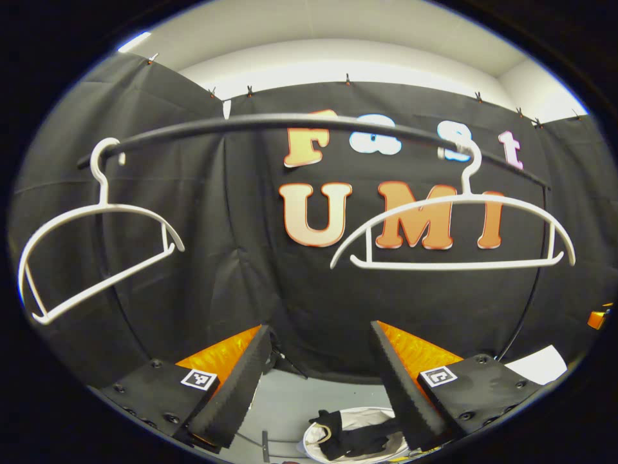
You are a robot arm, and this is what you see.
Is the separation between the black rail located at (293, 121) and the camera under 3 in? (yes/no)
No
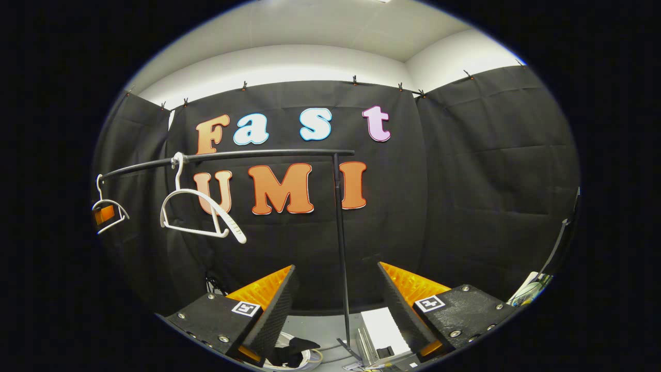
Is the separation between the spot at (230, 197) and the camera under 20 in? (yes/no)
No
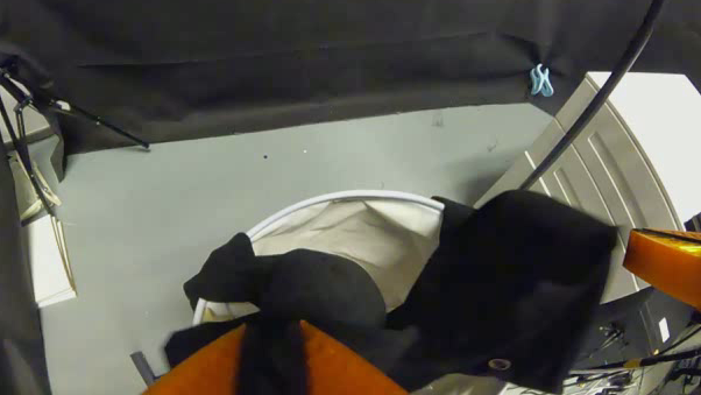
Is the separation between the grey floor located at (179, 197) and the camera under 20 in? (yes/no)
No
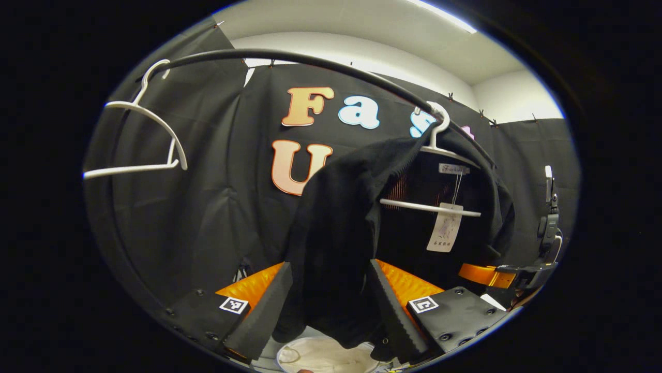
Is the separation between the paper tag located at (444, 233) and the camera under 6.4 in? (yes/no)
No
